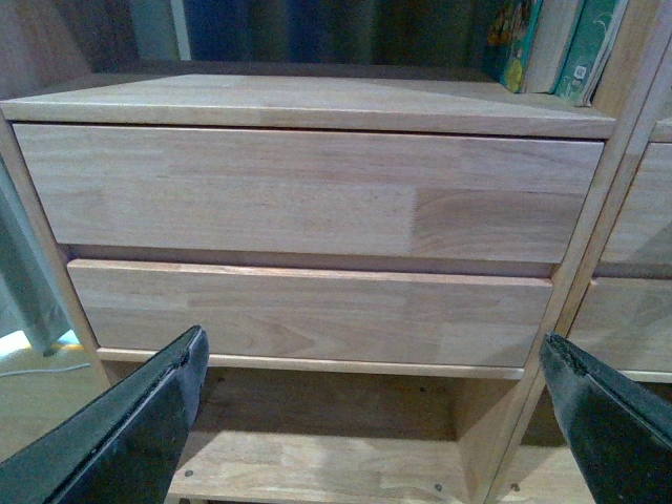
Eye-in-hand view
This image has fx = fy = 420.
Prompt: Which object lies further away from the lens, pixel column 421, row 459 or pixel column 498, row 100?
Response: Pixel column 421, row 459, I'd say.

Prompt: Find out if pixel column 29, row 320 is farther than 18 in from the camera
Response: yes

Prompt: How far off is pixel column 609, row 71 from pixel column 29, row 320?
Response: approx 48.1 in

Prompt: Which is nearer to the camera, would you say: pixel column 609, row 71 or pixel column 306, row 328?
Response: Pixel column 609, row 71, it seems.

